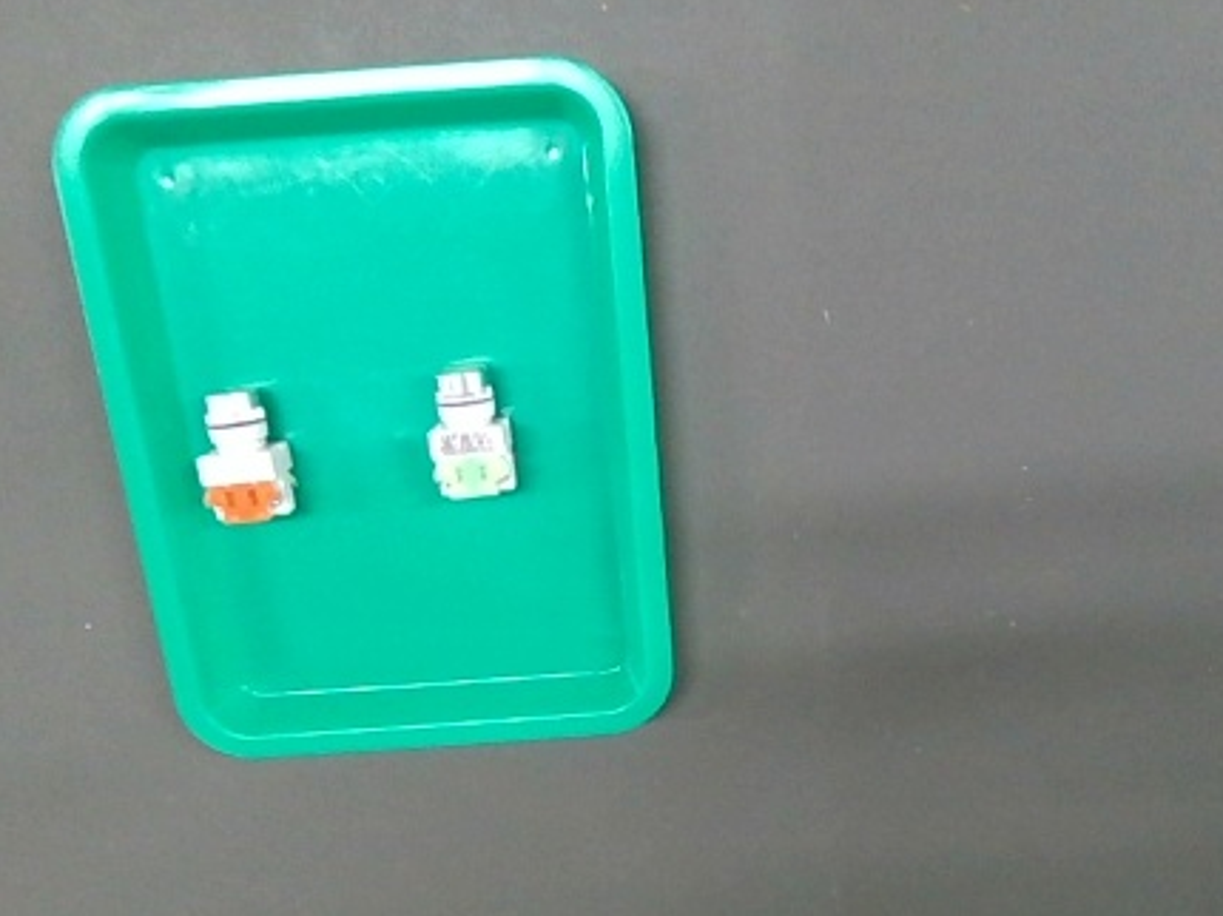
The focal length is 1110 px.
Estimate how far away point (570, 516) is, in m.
0.582
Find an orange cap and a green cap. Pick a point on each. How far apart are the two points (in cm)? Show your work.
Orange cap: at (246, 456), depth ≈ 54.2 cm
Green cap: at (470, 442), depth ≈ 54.1 cm
Difference in the image plane ≈ 11.2 cm
Depth difference = 54.2 - 54.1 = 0.1 cm
Straight-line distance = √(difference in the image plane² + depth difference²) = √(11.2² + 0.1²) = 11.2 cm
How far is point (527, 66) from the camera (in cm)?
49.1
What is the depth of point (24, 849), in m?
0.639
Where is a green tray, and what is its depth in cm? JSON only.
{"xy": [368, 709], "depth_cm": 59.8}
